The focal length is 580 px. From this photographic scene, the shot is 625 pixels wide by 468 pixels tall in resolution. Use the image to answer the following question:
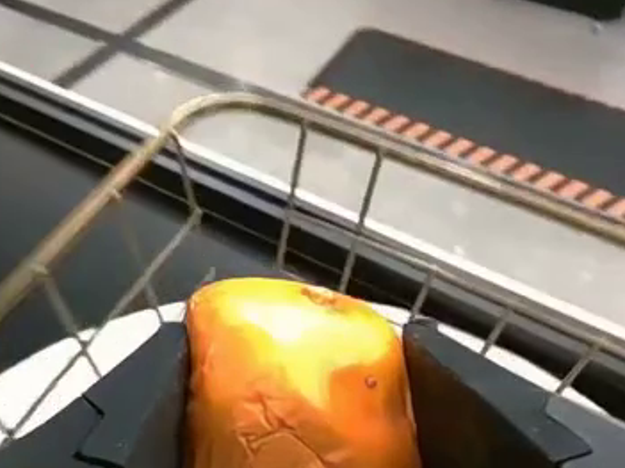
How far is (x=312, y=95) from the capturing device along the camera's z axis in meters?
1.76

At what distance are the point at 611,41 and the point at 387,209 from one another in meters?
1.27

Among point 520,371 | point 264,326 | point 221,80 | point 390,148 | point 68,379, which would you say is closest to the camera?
point 264,326

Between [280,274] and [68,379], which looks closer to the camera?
[68,379]

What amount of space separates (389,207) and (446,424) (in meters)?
1.43

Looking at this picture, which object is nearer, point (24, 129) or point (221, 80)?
point (24, 129)

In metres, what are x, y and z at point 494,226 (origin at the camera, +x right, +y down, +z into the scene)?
(0.449, -0.017, 1.502)

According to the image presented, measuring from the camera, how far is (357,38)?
2001 millimetres

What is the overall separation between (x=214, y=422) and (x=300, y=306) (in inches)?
0.96

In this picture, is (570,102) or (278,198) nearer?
(278,198)

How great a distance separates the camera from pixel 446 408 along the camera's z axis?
0.279 feet

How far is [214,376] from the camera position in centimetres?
8.8

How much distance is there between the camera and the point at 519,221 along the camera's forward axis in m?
1.53

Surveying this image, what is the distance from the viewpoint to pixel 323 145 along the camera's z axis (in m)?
1.62

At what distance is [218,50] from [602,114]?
1213 mm

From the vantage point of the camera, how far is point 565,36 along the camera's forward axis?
7.102 ft

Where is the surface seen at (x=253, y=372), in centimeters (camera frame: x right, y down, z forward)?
(-0.9, 2.1, 8.6)

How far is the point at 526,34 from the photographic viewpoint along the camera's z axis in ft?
7.03

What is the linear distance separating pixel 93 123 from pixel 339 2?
198.3 centimetres

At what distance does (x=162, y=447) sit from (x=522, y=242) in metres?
1.50

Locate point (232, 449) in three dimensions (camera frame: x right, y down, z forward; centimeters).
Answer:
(-1.2, 3.1, 8.3)

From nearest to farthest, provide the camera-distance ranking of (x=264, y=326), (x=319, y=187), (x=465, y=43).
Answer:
(x=264, y=326)
(x=319, y=187)
(x=465, y=43)

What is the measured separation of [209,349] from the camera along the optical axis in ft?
0.30
